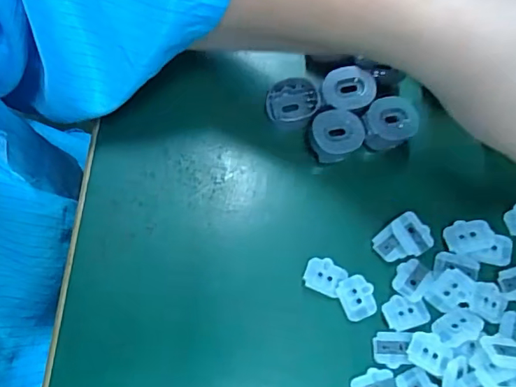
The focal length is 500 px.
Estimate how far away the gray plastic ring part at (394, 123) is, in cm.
27.1
